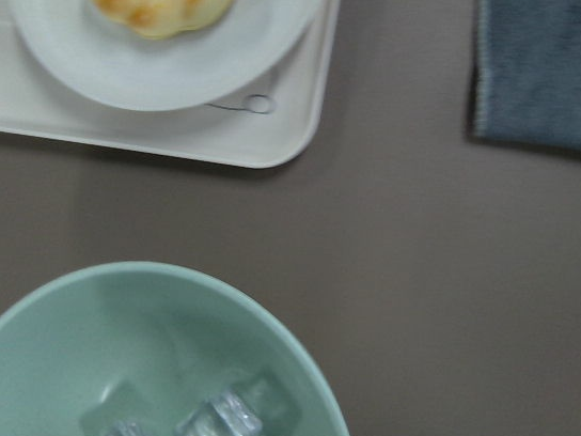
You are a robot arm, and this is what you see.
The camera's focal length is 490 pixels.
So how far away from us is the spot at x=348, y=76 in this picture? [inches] 11.9in
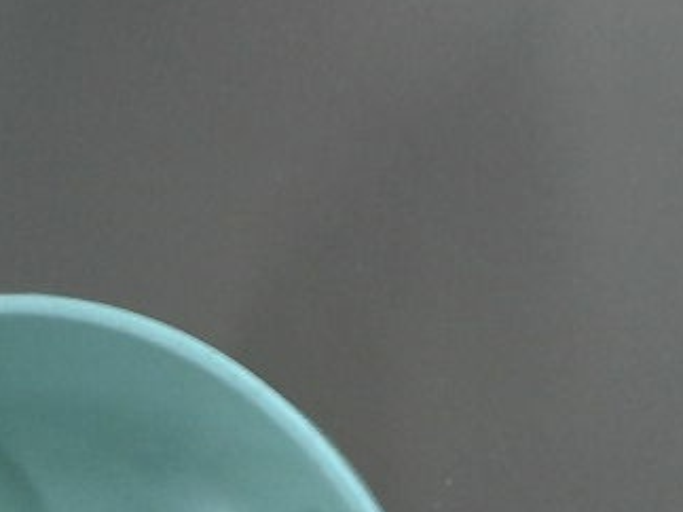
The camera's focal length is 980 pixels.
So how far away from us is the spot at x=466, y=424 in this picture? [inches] 9.1in
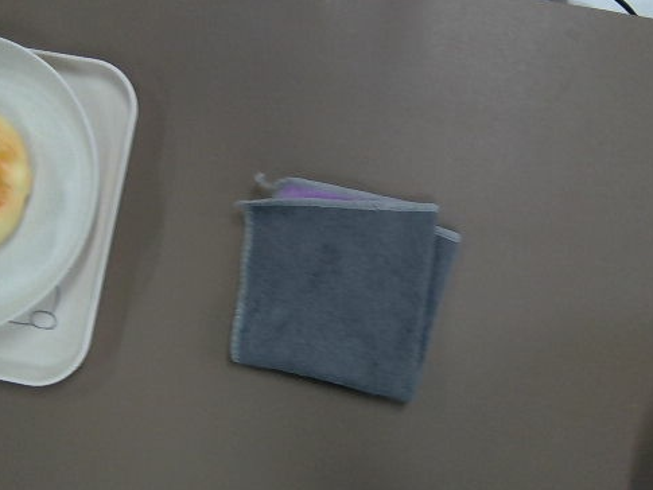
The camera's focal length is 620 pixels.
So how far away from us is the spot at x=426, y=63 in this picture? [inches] 16.7in
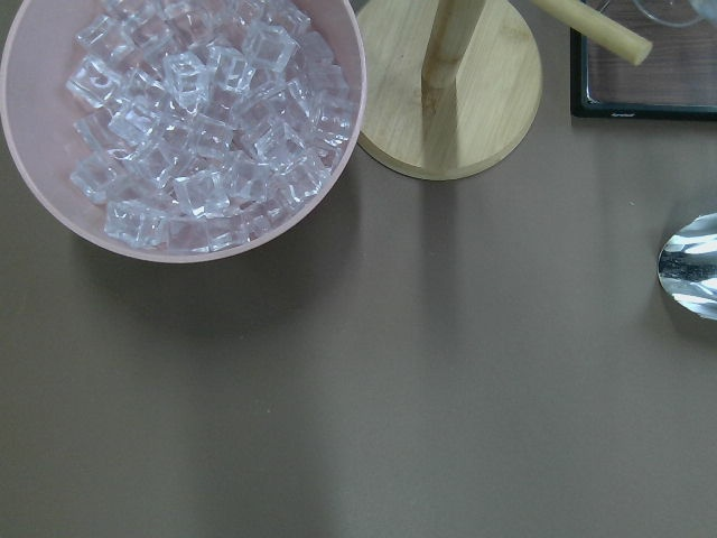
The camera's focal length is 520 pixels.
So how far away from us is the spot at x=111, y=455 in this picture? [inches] 14.1in
